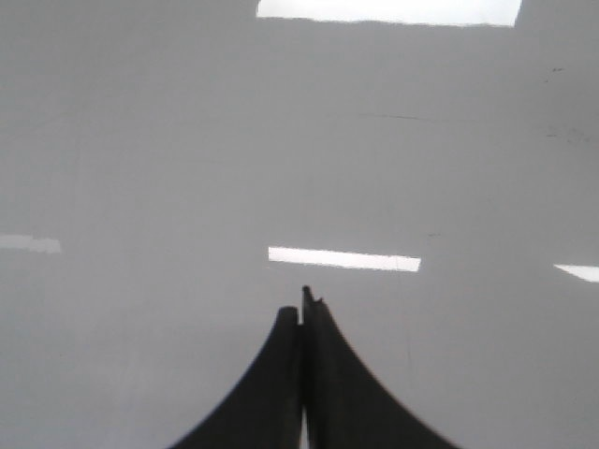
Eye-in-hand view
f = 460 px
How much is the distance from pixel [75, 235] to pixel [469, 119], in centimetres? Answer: 32.7 centimetres.
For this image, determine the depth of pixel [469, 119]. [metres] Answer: 0.372 metres.
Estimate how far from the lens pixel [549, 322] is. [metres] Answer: 0.344 metres.
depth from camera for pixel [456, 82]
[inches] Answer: 14.9 inches.
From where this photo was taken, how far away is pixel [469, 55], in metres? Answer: 0.381 metres.
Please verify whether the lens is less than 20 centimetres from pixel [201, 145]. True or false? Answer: False.
